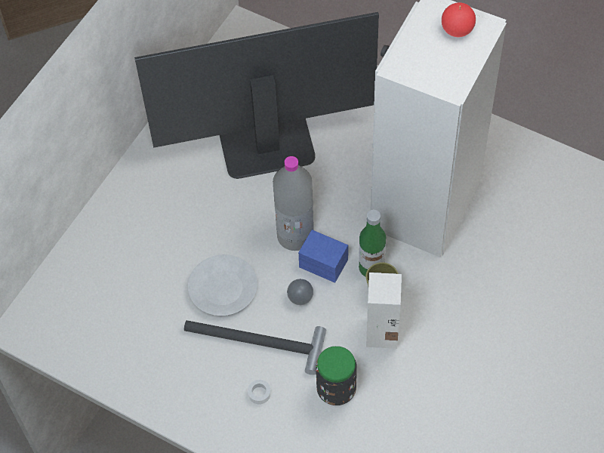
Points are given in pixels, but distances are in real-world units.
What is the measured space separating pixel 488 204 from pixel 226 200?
631 mm

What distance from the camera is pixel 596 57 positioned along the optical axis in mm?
4524

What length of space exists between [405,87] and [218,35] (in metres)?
0.968

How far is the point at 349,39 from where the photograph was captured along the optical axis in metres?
3.031

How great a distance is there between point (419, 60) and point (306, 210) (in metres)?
0.502

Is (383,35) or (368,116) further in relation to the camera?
(383,35)

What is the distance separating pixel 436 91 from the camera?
264.6cm

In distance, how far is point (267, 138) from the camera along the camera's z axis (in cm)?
324.2

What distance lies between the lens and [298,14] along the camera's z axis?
4.654m

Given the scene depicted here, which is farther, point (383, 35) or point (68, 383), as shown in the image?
point (383, 35)

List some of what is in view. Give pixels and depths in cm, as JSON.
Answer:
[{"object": "jar", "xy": [336, 375], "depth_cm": 284.3}, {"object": "ball", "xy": [300, 291], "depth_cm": 303.5}]

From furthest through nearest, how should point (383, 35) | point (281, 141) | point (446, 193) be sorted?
point (383, 35)
point (281, 141)
point (446, 193)

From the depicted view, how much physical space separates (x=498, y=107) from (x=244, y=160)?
1412mm

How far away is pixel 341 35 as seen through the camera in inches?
118.61

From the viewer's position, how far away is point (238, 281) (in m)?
3.115

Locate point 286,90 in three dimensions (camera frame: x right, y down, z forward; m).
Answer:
(-0.036, -0.320, 3.139)

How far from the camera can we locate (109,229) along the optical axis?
320.2cm

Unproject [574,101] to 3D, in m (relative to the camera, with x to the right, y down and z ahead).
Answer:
(0.903, -0.414, 4.433)
